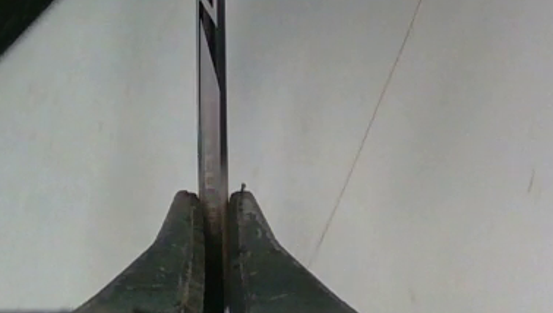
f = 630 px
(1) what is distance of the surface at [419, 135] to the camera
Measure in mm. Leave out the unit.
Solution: 229
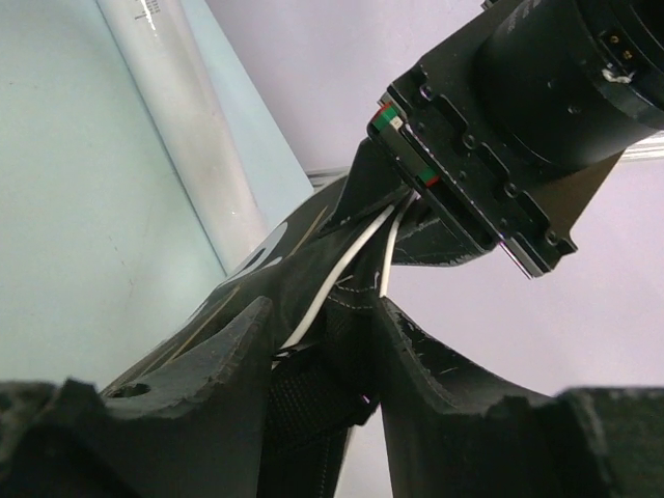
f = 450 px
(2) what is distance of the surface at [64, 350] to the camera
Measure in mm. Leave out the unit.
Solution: 334
